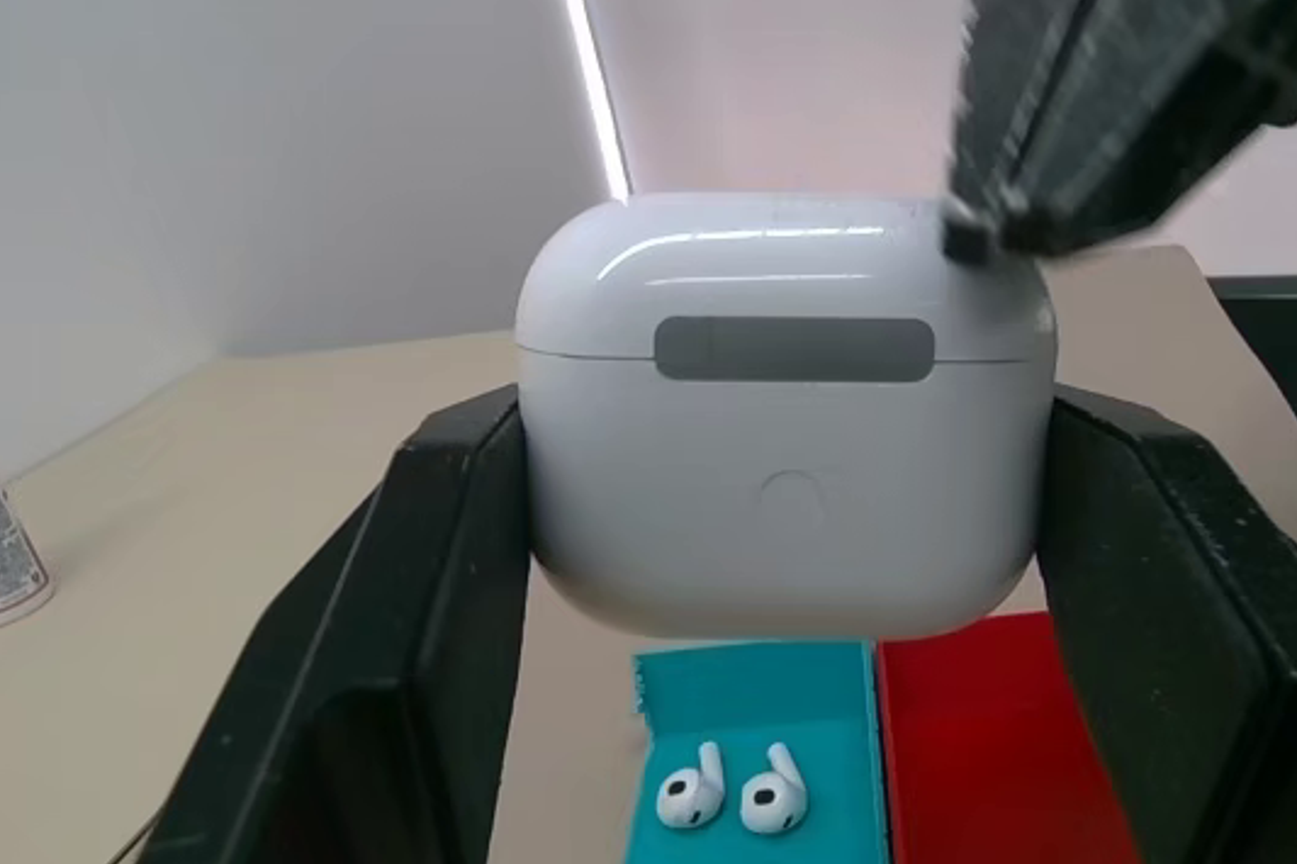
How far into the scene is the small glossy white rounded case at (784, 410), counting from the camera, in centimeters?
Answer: About 8.6 centimeters from the camera.
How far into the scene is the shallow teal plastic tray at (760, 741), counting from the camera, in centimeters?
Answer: About 28.1 centimeters from the camera.
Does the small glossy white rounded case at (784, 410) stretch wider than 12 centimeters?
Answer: No
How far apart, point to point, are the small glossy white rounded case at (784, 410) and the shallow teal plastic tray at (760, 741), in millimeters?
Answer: The distance is about 222 millimeters.
